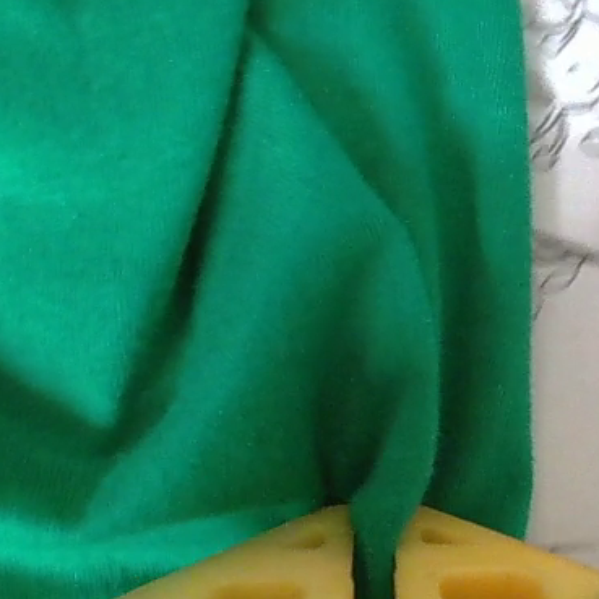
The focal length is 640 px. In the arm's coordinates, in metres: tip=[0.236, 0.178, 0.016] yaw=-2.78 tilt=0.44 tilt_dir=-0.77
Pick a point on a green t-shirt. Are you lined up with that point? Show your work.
Green t-shirt: at (185, 192)
Where the gripper would land: (374, 532)
Offset right in the picture ≈ -0.025 m
Offset up in the picture ≈ 0.051 m
Picture right, in the arm's axes = (cos(yaw), sin(yaw)) = (cos(-2.78), sin(-2.78)) = (-0.935, -0.354)
Picture up, in the arm's axes = (-sin(yaw), cos(yaw)) = (0.354, -0.935)
Move = offset right × picture right + offset up × picture up = -0.025 × (-0.935, -0.354) + 0.051 × (0.354, -0.935) = (0.041, -0.039) m
Target = tip + move = (0.236, 0.178) + (0.041, -0.039) = (0.277, 0.139) m
Distance to move = √(0.041² + (-0.039)²) = 0.057 m
Lined up (within 0.02 m)? 0.057 ≥ 0.02, so no
